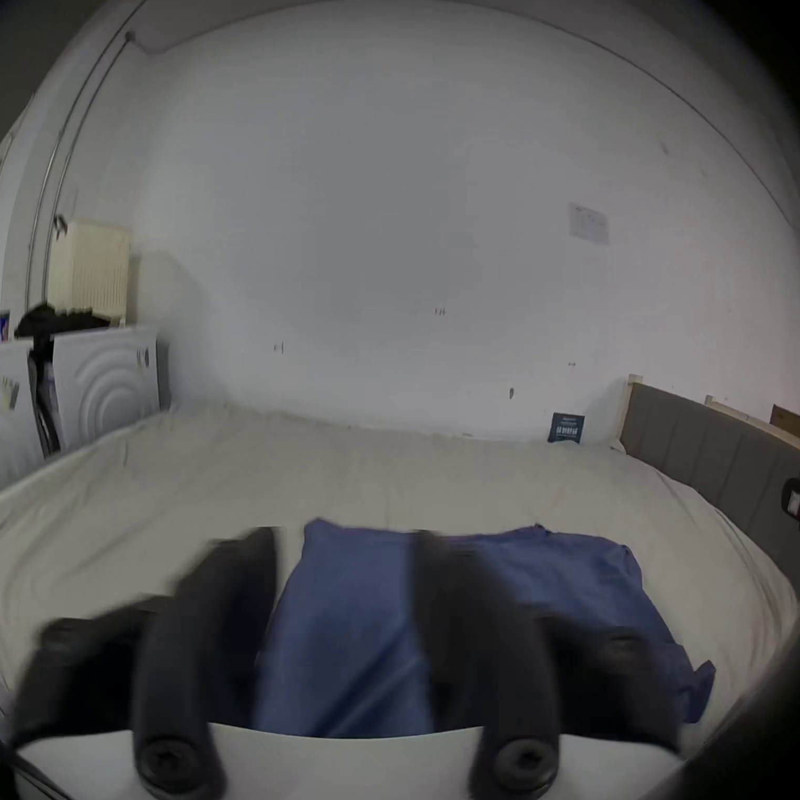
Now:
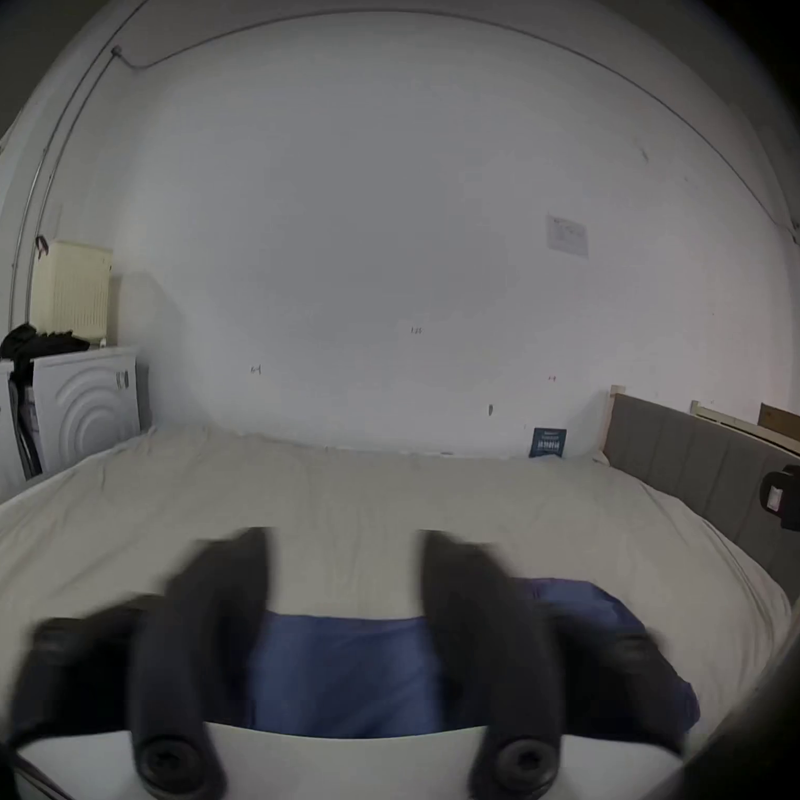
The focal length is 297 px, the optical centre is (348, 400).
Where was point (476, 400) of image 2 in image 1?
[496, 383]
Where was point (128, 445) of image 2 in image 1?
[150, 422]
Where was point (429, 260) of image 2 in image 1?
[453, 243]
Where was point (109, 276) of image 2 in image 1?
[128, 255]
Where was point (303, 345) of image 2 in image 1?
[326, 324]
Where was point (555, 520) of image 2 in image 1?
[572, 502]
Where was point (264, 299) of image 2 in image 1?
[288, 278]
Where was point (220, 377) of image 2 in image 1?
[243, 355]
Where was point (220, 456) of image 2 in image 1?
[242, 433]
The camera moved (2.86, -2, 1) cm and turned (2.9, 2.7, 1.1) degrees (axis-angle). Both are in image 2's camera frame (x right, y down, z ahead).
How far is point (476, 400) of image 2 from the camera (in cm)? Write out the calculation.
In image 1: (496, 383)
Lens distortion: too large to triangulate
Estimated depth ≈ 98.0 cm
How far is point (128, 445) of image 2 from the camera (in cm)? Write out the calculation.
In image 1: (150, 422)
Lens distortion: too large to triangulate
Estimated depth ≈ 92.7 cm
